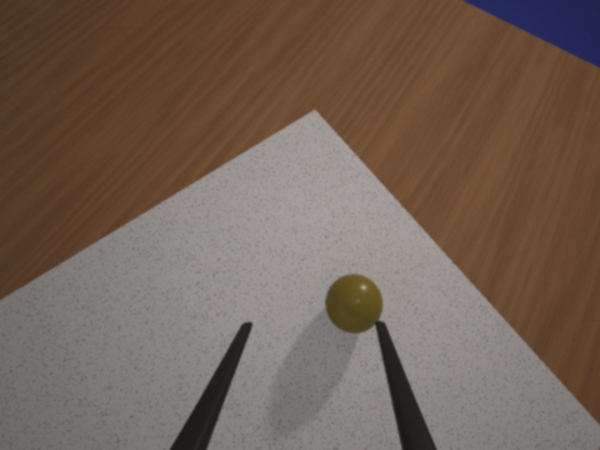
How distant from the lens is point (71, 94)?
0.31m

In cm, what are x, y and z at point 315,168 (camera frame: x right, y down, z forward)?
(1.8, -5.3, 27.8)

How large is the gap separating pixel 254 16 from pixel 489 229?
334 mm

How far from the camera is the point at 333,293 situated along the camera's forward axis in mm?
209

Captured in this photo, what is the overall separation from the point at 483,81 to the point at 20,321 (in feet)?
1.53

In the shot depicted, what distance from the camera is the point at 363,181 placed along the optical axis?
0.27 meters

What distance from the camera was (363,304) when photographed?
0.645 feet

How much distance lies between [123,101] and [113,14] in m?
0.12

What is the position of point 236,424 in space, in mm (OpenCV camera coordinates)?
(-42, 141, 217)

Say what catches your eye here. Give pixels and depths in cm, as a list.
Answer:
- ball (354, 303): 19.7 cm

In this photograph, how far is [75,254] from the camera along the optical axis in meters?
0.26

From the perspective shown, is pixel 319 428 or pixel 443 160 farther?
pixel 443 160

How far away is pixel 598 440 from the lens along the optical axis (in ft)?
0.65

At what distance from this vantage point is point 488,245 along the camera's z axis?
0.25m

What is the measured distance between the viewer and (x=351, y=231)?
0.843ft

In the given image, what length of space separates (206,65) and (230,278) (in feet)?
0.72
